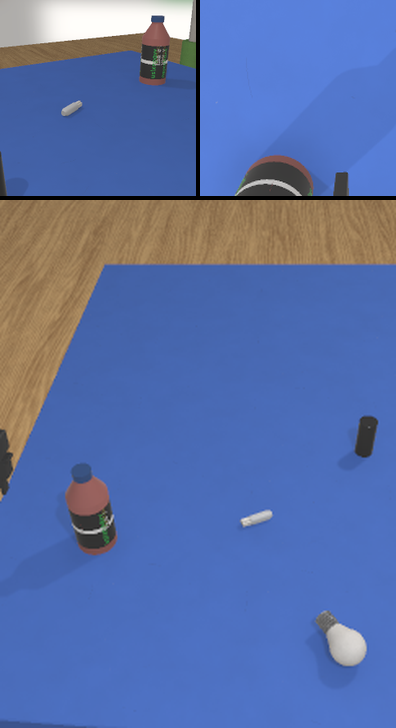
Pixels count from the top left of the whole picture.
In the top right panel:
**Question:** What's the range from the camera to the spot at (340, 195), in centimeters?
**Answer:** About 15.6 cm

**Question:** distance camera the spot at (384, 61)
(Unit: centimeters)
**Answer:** About 36.9 cm

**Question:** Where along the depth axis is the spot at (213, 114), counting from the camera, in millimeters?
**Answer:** About 397 mm

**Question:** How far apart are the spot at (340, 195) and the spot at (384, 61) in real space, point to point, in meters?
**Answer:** About 0.230 m

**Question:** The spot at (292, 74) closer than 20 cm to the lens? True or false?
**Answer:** False

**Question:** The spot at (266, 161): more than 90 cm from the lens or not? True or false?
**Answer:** False

